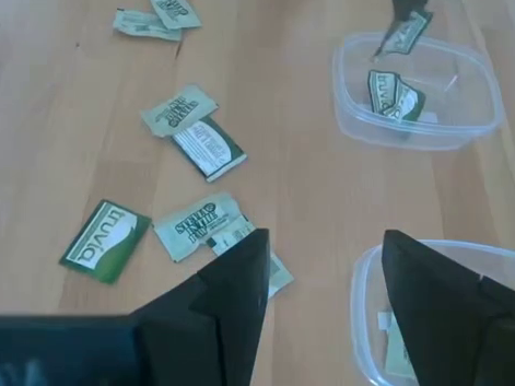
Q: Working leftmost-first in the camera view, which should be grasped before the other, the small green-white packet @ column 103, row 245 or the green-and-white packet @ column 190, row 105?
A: the small green-white packet
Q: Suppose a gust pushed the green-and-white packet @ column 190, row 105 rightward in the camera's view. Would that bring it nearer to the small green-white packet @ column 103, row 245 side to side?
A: no
